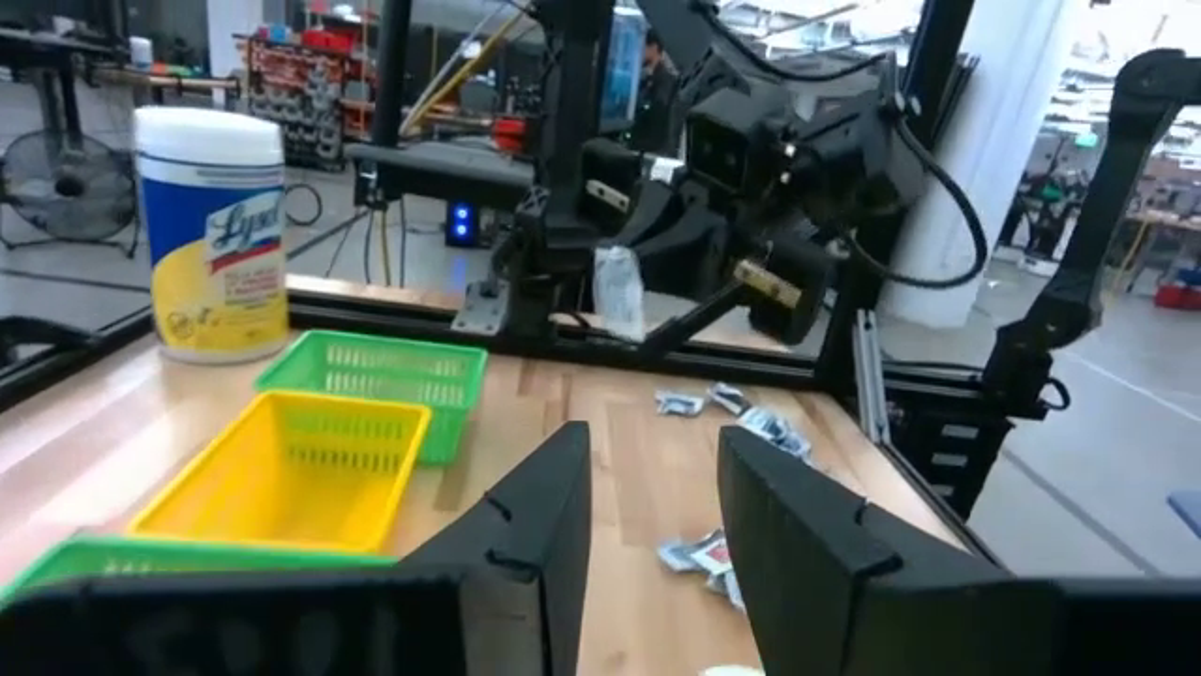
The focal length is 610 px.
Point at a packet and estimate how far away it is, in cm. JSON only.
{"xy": [616, 284], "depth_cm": 33.8}
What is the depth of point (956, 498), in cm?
76.7
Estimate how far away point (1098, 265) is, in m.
0.669
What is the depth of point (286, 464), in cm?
41.5
